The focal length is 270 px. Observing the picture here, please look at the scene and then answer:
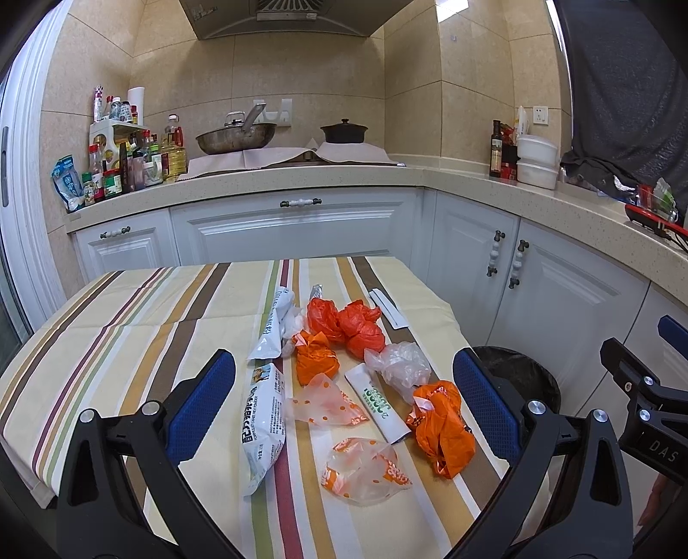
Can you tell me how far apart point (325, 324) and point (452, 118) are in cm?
94.1

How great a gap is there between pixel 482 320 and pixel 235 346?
0.629 metres

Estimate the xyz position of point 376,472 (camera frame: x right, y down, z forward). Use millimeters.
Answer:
(20, 121, 133)

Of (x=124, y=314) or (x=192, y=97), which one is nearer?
(x=124, y=314)

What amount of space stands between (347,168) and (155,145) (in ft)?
2.413

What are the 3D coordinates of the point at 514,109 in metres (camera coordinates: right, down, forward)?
(0.784, -0.782, 0.853)

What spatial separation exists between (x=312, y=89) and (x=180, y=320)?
1210mm

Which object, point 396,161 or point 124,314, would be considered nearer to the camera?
point 124,314

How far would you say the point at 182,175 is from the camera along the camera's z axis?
0.655 m

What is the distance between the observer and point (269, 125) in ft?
2.660

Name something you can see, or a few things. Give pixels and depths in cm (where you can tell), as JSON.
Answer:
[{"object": "white-green sachet", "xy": [379, 402], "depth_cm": 21.5}, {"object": "crumpled clear bag", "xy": [404, 366]}, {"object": "wok", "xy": [235, 138], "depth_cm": 74.4}, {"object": "striped table", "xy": [129, 327], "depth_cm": 30.4}, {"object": "black pot", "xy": [344, 131], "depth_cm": 91.4}]

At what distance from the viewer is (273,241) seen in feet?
2.478

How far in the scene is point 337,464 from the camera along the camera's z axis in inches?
6.06

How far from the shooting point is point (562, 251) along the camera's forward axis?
0.398m

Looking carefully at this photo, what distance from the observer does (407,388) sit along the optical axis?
214 mm

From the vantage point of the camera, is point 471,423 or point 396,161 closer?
point 471,423

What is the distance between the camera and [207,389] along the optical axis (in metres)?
0.083

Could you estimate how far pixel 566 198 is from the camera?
0.685 meters
